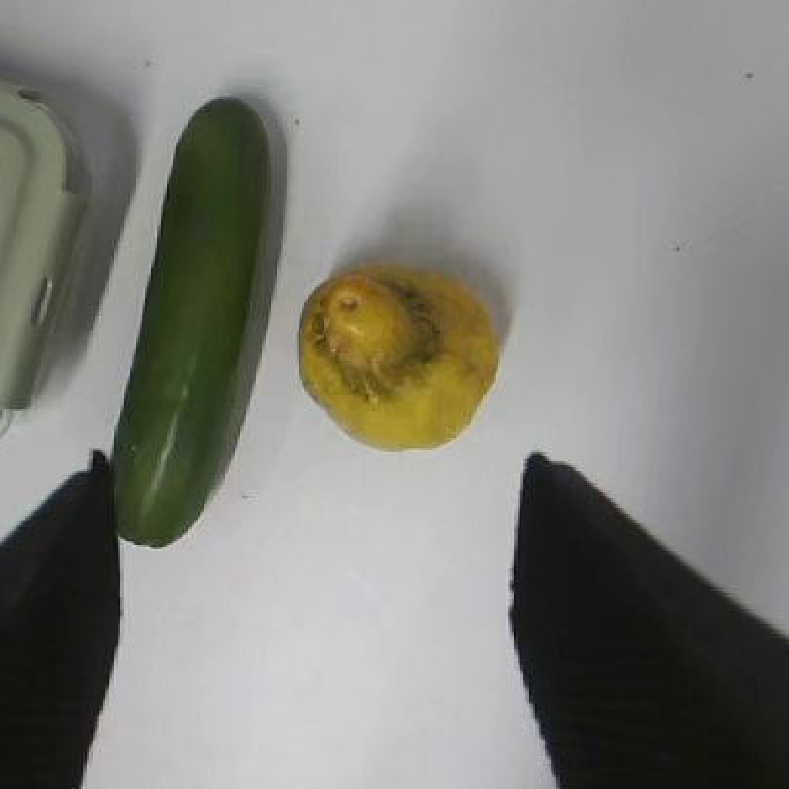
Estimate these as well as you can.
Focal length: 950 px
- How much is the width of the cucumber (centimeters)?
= 4.2
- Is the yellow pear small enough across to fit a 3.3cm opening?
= no
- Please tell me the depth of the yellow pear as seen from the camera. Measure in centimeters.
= 30.6
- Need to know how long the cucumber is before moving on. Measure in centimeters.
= 17.6
